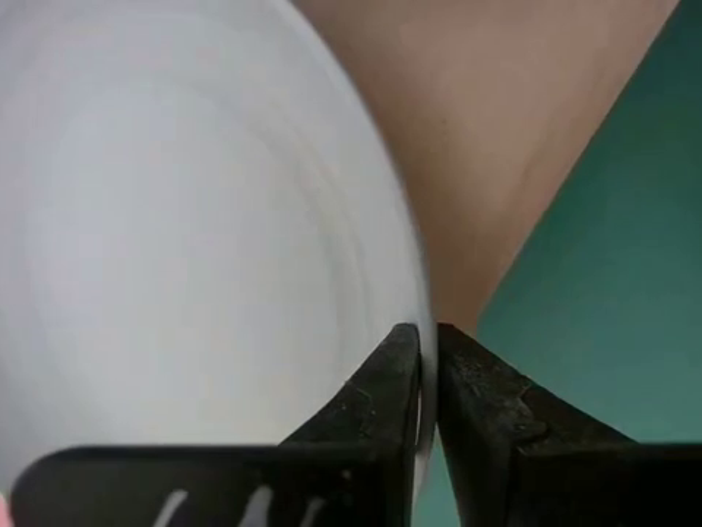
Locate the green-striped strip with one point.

I don't see the green-striped strip anywhere in the frame.

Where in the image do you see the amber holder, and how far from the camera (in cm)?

No amber holder in view, so I can't say.

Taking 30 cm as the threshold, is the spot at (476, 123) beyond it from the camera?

No

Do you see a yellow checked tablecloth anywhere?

No

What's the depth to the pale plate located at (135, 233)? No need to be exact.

Close to 16 cm.

